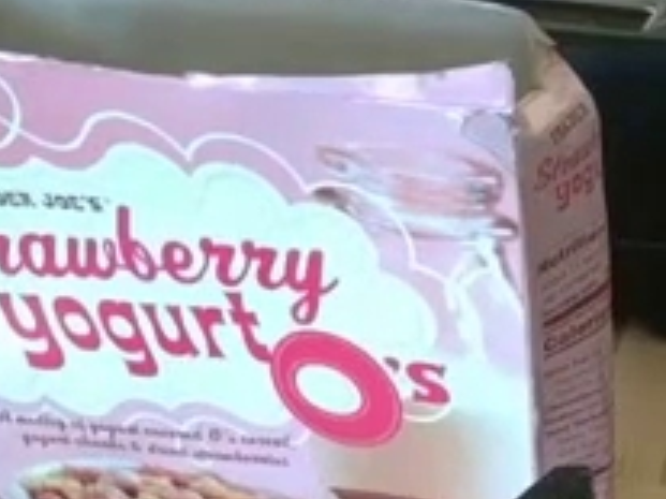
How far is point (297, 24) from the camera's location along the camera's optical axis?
0.833ft

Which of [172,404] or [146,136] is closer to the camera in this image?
[146,136]

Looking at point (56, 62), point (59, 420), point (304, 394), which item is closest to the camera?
point (56, 62)

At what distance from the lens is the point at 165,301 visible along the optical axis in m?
0.29

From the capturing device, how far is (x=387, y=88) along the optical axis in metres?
0.21

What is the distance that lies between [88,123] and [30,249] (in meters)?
0.05

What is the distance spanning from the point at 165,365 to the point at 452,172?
0.12 metres

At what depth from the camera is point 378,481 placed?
1.003ft

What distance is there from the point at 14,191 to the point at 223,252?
5.4 centimetres

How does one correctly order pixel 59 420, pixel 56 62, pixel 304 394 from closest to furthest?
1. pixel 56 62
2. pixel 304 394
3. pixel 59 420

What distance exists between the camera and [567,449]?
0.27m

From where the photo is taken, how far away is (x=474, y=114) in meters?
0.21

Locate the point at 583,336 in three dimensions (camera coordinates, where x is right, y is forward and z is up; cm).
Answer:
(6.1, 25.2, -2.1)

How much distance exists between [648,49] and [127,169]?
0.27 meters

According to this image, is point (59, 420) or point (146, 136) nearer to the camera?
point (146, 136)

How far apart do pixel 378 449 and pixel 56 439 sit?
0.11 meters

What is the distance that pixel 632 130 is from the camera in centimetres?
46.4

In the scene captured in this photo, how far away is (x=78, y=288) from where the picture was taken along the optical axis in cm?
29.9

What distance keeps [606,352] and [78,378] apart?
6.07 inches

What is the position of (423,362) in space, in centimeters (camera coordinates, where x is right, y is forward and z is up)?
(2.3, 26.4, -2.8)

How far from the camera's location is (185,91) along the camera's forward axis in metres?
0.24

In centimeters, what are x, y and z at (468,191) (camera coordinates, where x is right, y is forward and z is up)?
(2.9, 22.3, 1.2)
